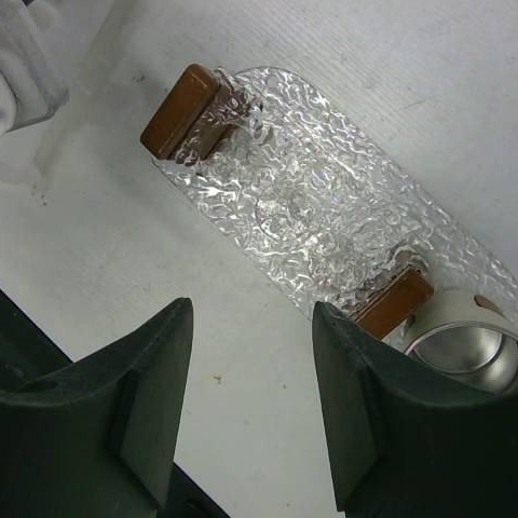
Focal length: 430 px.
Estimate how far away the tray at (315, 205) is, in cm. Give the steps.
Physical size ≈ 12.8 cm
Edge pixels: (282, 292), (399, 168)
Apparent size = √((399 - 282)² + (292 - 168)²) = 170 px
Depth = focal length · physical size / apparent size = 430 · 12.8 / 170 = 32.4 cm
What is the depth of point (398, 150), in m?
0.294
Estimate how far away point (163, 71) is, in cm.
33.6
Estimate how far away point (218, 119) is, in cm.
25.9
